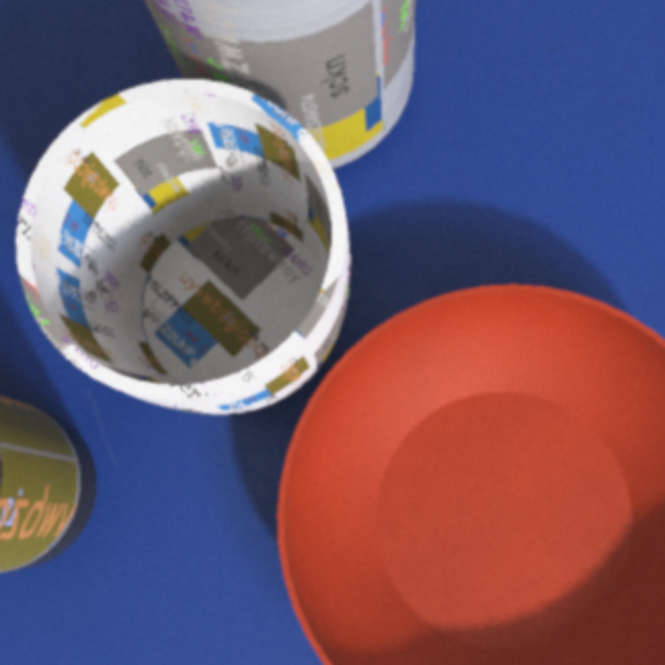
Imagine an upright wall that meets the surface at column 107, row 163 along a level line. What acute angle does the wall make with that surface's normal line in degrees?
About 88°.

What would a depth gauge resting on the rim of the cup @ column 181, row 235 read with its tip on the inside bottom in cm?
About 7 cm.

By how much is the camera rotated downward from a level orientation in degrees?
About 78°.

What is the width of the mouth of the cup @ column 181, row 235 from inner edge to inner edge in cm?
About 7 cm.

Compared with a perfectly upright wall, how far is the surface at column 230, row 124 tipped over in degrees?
About 1°.

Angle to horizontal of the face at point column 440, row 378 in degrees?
About 37°.

